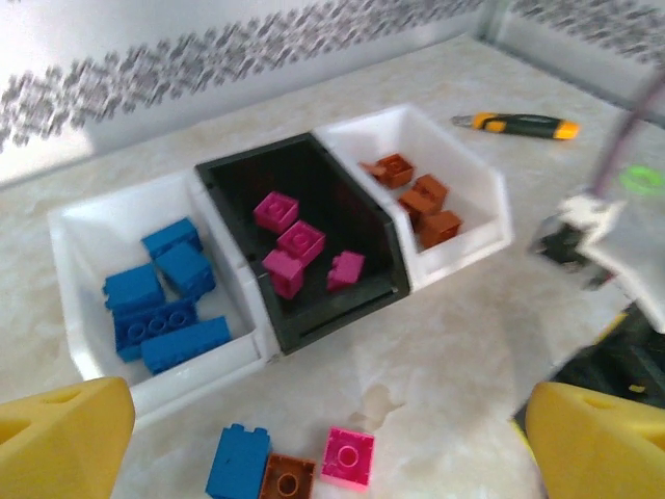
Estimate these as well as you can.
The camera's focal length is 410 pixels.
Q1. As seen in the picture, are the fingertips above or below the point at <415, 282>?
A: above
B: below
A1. B: below

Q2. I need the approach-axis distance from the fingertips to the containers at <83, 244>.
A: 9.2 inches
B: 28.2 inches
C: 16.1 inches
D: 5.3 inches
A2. A: 9.2 inches

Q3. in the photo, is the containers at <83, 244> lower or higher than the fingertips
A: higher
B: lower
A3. A: higher

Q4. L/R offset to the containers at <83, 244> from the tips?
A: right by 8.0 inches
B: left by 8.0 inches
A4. B: left by 8.0 inches

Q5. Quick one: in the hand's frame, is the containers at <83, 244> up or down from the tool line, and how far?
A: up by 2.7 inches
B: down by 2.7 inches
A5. B: down by 2.7 inches

